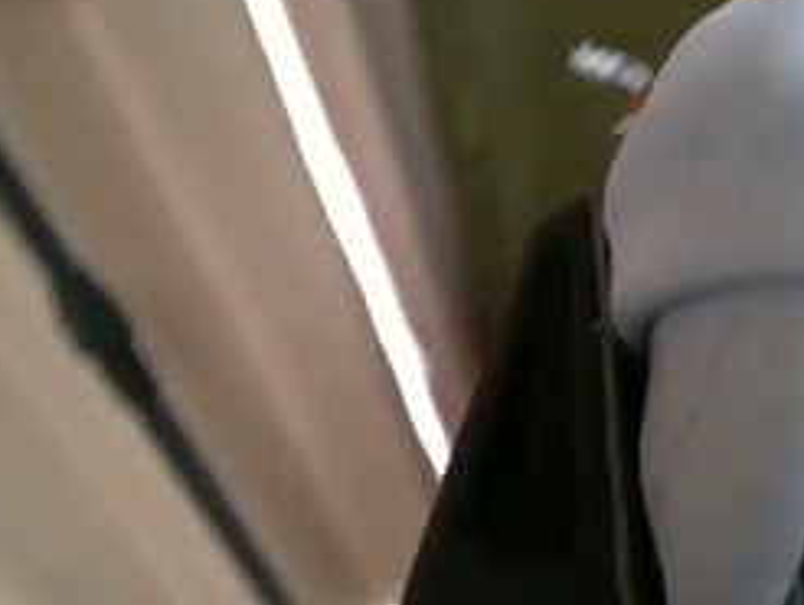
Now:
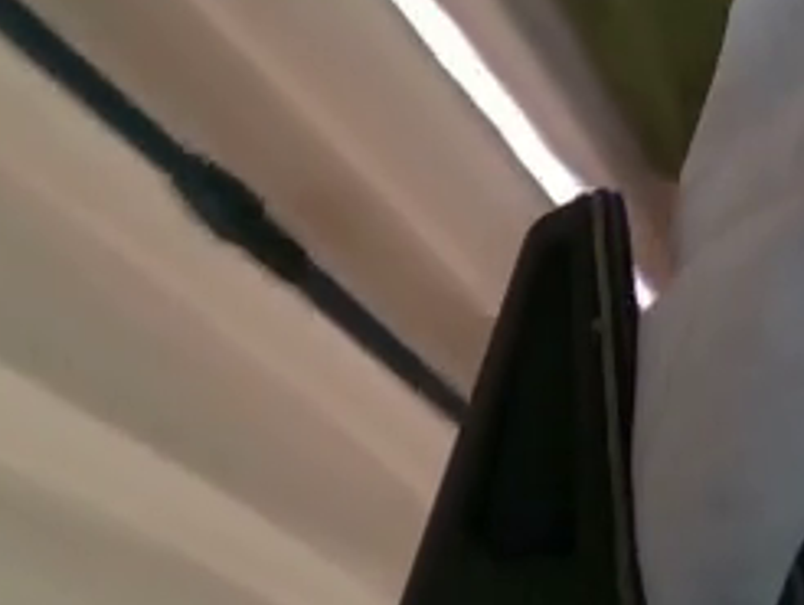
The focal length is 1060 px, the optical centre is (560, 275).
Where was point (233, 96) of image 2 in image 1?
[121, 194]
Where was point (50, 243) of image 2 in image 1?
out of view
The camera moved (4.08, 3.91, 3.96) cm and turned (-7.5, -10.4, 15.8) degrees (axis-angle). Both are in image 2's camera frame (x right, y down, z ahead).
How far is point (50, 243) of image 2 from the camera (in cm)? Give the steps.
Match in image 1: out of view, so can't triangulate
Estimated depth: about 76.9 cm
